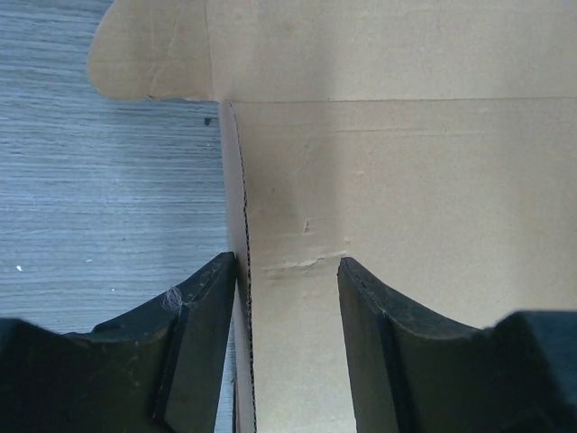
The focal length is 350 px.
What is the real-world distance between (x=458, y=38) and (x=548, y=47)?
52 mm

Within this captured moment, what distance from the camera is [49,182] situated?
0.576ft

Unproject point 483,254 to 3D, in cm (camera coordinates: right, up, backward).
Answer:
(12.5, -2.4, -22.6)

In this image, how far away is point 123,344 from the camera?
52mm

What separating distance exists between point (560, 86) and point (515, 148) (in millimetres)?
39

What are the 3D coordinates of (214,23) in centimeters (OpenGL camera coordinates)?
(-3.3, 8.7, -15.6)

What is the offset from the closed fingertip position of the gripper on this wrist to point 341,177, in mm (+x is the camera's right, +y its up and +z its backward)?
(30, 39, -43)

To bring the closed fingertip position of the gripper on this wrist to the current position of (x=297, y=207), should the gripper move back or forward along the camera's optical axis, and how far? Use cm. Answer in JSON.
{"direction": "forward", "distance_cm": 4.2}

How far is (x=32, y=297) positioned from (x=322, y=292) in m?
0.167

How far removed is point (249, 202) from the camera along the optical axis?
0.599 ft

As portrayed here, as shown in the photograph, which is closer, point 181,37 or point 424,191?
point 181,37

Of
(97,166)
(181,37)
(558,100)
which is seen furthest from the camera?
(558,100)

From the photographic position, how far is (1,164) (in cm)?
16.9

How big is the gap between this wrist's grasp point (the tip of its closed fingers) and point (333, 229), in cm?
6.0

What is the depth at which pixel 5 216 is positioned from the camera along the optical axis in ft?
0.587

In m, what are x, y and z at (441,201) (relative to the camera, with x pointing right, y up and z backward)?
(0.091, 0.010, -0.211)

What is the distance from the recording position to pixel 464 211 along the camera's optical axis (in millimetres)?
215

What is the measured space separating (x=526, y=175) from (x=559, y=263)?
7.0 centimetres

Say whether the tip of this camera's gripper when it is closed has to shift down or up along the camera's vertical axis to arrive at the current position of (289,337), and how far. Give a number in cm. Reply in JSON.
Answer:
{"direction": "down", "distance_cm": 5.8}

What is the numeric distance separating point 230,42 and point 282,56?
2.5cm

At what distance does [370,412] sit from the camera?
89mm

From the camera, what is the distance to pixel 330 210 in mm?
197

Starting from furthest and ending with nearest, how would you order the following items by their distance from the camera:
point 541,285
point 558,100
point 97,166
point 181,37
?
1. point 541,285
2. point 558,100
3. point 97,166
4. point 181,37

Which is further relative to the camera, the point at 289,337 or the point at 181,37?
the point at 289,337

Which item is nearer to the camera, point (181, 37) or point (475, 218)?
point (181, 37)

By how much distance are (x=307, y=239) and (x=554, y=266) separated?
0.566 feet

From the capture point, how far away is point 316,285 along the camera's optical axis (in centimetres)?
21.2
